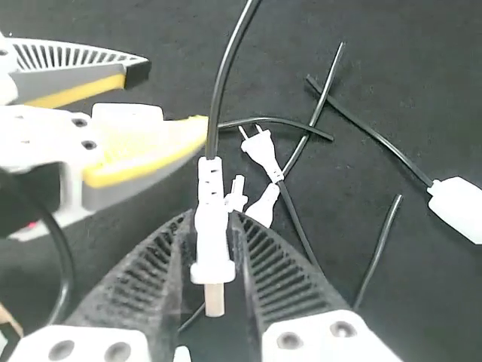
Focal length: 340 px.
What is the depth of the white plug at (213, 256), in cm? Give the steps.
Physical size ≈ 6.1 cm
Endpoints: (213, 160), (213, 316)
Apparent size = 316 - 160 = 156 px
Distance = focal length * physical size / apparent size = 340 * 6.1 / 156 = 13.3 cm
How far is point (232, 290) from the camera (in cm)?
23.6
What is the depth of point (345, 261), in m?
0.248
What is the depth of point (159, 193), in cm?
25.2
